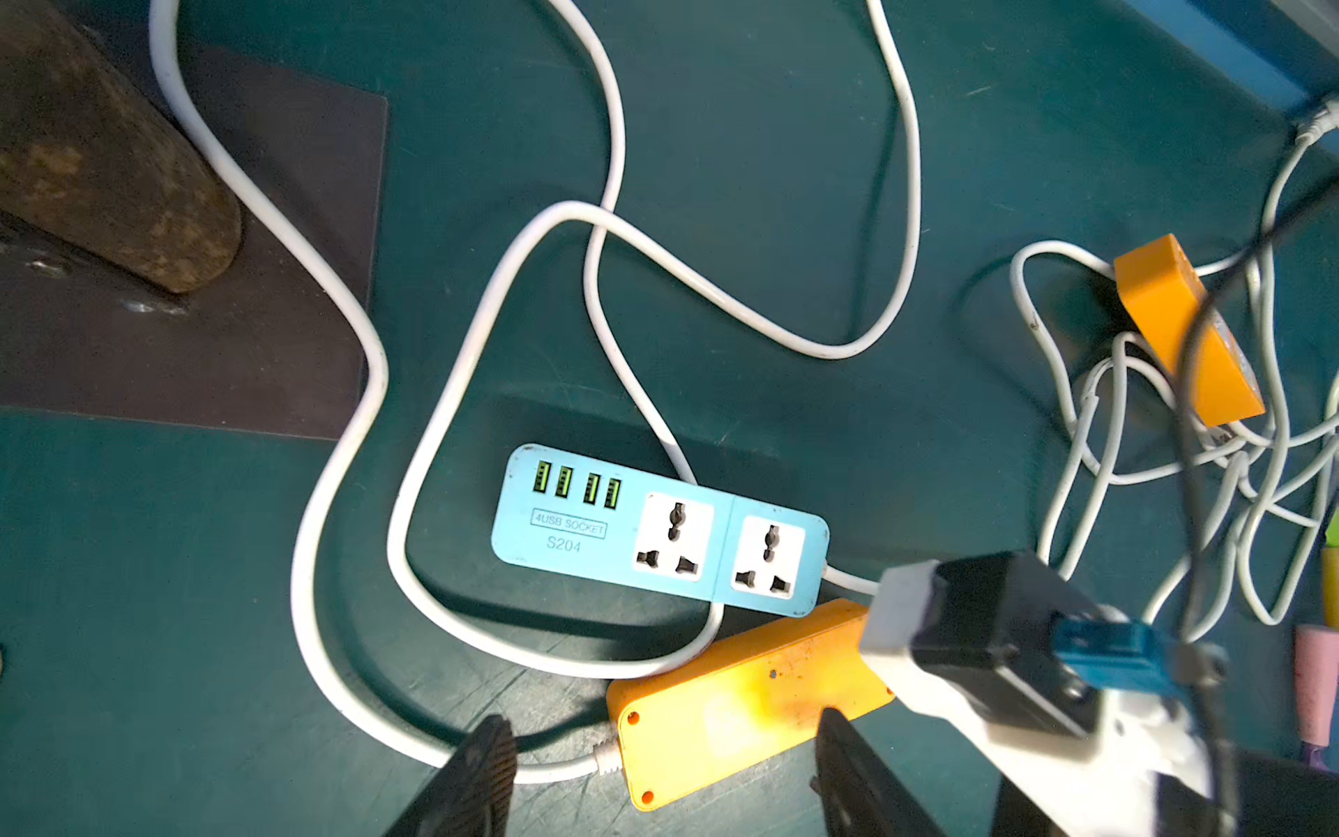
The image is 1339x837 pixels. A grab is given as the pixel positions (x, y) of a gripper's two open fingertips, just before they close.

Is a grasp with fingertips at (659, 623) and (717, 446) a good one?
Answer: Yes

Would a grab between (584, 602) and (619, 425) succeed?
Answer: Yes

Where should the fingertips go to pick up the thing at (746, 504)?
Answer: [[641, 598], [672, 455]]

